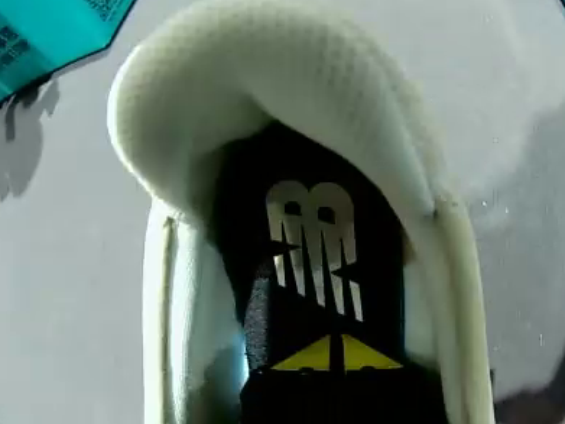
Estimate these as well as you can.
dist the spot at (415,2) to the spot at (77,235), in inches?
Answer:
11.0
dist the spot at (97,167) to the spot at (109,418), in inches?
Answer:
6.8
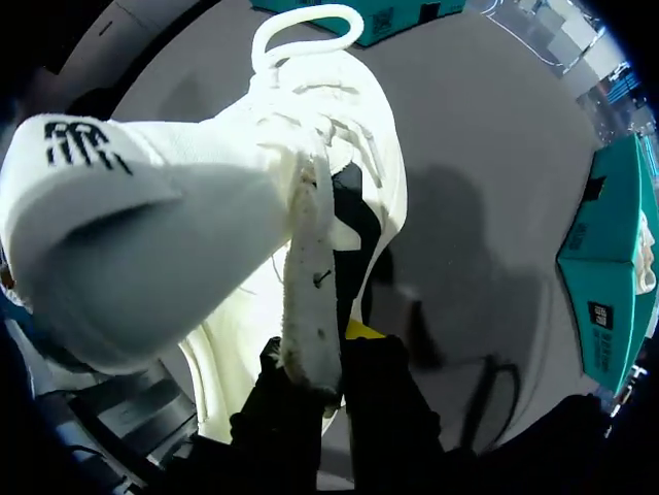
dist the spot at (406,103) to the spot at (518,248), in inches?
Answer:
8.6
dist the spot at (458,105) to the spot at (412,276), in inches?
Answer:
8.6
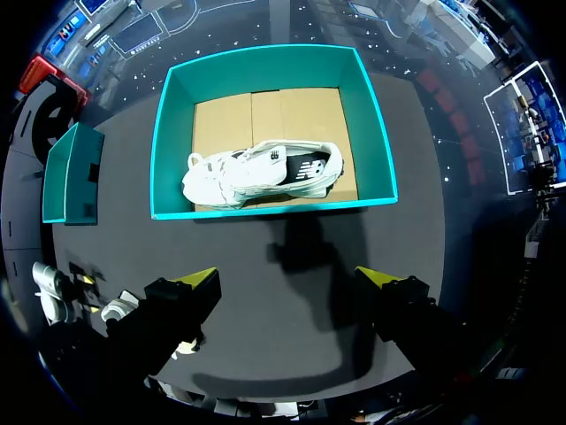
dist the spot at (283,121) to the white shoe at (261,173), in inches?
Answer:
7.1
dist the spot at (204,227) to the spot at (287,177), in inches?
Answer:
8.0
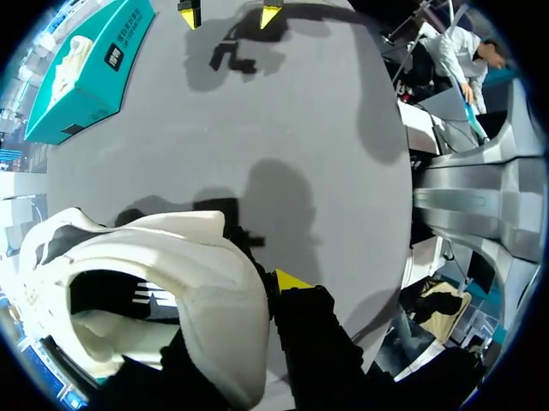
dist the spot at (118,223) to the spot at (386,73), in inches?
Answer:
26.8
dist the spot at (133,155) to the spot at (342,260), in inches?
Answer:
16.8
